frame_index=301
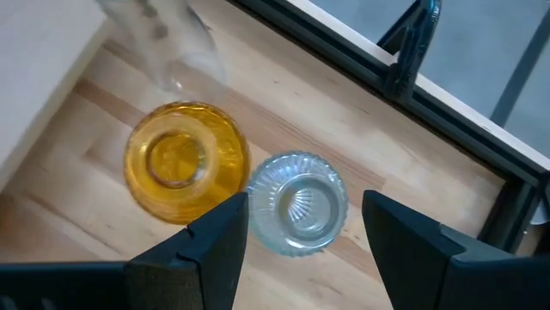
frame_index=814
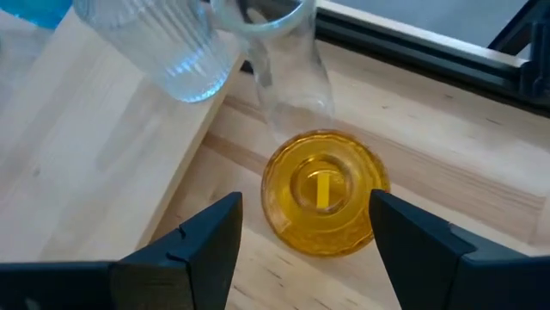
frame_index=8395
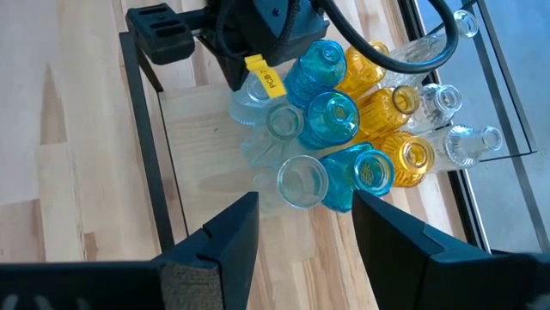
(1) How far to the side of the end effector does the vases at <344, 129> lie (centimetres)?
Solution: Roughly 6.3 centimeters right.
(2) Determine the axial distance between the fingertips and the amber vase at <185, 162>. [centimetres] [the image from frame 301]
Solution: About 4.1 centimeters.
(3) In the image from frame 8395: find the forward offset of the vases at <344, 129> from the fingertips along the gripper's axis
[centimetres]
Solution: Around 21.3 centimeters forward.
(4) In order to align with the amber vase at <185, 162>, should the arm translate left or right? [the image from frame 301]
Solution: left
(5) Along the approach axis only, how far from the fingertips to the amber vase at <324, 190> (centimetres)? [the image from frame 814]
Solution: That'd be 3.3 centimeters.
